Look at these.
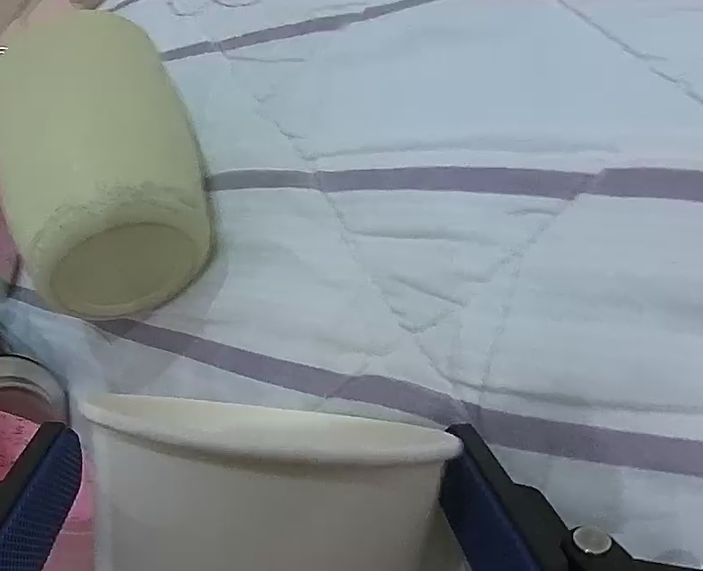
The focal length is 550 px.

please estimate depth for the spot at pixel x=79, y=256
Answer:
147 millimetres
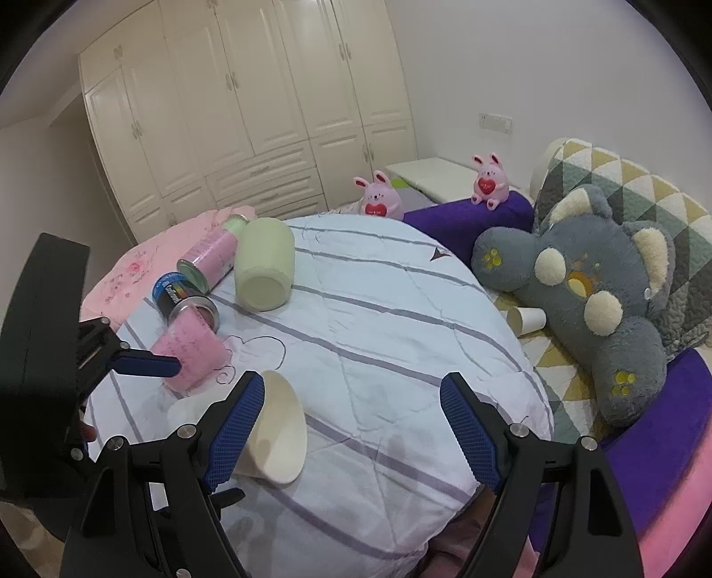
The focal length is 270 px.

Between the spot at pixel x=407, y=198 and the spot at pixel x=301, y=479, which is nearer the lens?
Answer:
the spot at pixel x=301, y=479
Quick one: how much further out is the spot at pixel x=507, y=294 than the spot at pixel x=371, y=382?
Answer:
470 millimetres
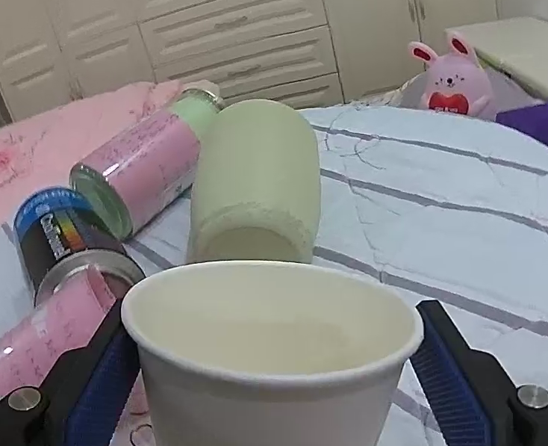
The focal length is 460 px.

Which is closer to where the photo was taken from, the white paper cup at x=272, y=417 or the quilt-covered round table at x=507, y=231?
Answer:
the white paper cup
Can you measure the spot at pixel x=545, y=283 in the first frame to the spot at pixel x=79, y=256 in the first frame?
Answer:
128 millimetres
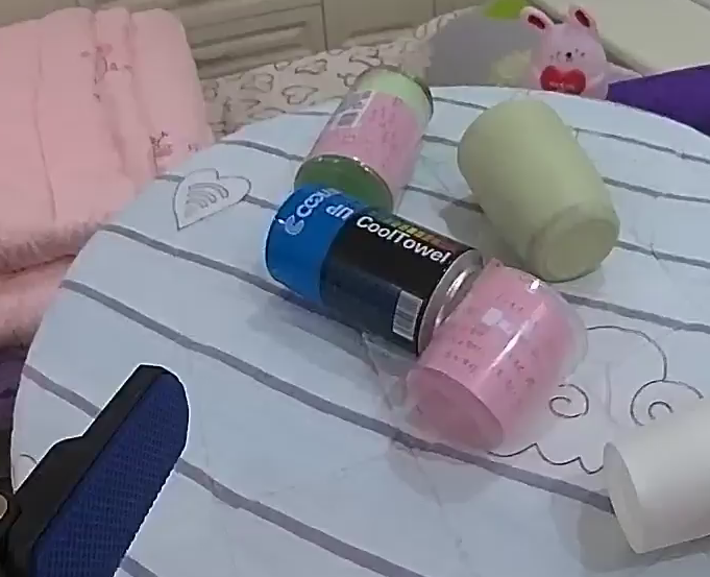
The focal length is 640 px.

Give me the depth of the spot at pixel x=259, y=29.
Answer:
1963 millimetres
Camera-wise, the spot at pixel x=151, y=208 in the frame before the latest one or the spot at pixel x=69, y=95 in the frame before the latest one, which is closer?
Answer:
the spot at pixel x=151, y=208 in the frame before the latest one
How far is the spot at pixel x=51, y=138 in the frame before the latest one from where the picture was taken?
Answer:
1202 millimetres
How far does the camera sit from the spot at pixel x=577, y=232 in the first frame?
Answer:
123 millimetres
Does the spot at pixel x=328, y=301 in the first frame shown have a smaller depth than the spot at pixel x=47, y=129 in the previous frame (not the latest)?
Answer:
yes
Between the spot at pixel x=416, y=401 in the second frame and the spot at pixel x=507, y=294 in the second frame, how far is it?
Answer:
633 millimetres
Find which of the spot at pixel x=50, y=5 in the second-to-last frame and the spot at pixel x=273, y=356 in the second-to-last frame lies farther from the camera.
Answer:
the spot at pixel x=50, y=5 in the second-to-last frame
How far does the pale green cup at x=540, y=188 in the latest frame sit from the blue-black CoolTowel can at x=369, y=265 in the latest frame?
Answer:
112 millimetres
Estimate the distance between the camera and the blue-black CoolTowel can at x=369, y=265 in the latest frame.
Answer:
328 millimetres
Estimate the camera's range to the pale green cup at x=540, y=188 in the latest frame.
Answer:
356 millimetres
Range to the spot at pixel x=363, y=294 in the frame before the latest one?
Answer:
123 millimetres
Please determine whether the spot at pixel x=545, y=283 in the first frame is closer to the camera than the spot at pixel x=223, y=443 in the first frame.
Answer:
no
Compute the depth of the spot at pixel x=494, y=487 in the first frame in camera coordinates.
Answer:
93 millimetres
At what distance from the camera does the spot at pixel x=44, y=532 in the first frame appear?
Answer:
84 millimetres
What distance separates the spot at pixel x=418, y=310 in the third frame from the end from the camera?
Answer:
253 millimetres
